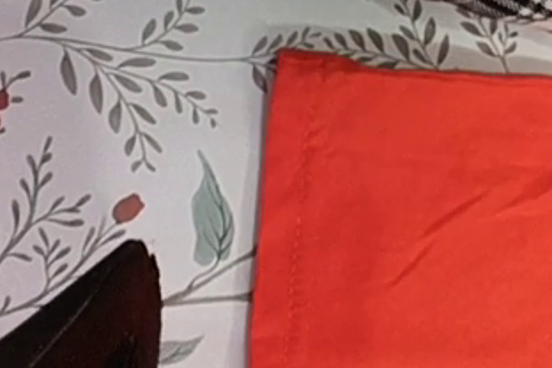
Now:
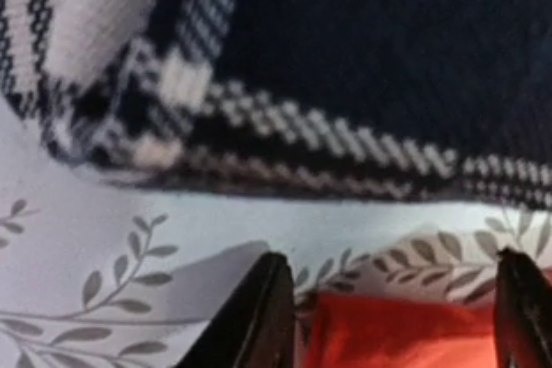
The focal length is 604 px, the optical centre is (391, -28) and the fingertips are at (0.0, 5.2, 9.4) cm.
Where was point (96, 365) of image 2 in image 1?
[142, 86]
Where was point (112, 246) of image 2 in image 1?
[165, 4]
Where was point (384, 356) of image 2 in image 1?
[319, 78]
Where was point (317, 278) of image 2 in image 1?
[287, 43]
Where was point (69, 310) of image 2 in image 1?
[132, 44]
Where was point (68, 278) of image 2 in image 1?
[135, 22]
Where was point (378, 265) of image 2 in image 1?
[326, 42]
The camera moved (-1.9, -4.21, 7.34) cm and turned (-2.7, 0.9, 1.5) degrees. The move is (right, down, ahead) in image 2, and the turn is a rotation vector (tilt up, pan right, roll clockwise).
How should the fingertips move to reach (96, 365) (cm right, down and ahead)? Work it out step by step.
Same point in image 1: (142, 86)
Lens distortion: too large to triangulate
Depth ~ 8.0 cm
Right of the camera ~ -5.1 cm
Down from the camera ~ 6.7 cm
From the fingertips = (right, down, depth) - fingertips = (-5.1, 6.7, 8.0) - (0.0, 5.2, 9.4) = (-5.1, 1.5, -1.4) cm
Between the fingers? no
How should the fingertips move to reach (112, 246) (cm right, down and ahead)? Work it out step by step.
Same point in image 1: (165, 4)
Lens distortion: too large to triangulate
Depth ~ 8.5 cm
Right of the camera ~ -4.6 cm
Down from the camera ~ 4.5 cm
From the fingertips = (right, down, depth) - fingertips = (-4.6, 4.5, 8.5) - (0.0, 5.2, 9.4) = (-4.6, -0.7, -0.9) cm
Between the fingers? maybe
